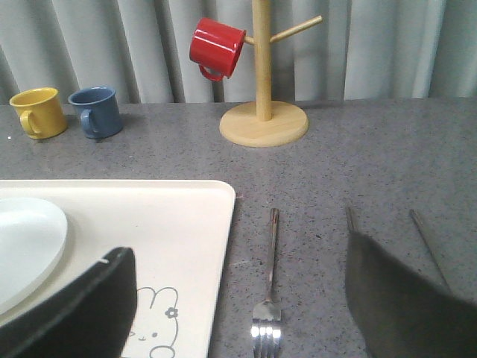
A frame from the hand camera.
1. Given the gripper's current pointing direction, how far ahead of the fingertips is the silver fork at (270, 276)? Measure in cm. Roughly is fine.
approximately 20 cm
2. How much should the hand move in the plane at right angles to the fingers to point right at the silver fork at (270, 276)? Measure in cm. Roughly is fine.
right 3 cm, down 15 cm
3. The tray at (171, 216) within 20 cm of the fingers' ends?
no
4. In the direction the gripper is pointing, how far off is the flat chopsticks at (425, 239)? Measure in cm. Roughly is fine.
approximately 24 cm
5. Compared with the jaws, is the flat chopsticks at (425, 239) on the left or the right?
right
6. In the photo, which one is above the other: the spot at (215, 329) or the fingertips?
the fingertips
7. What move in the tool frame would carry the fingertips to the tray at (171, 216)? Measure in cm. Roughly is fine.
left 8 cm, down 13 cm, forward 29 cm
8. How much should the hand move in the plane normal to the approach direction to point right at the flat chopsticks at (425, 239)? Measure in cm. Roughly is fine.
right 19 cm, down 13 cm
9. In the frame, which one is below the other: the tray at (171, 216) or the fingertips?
the fingertips
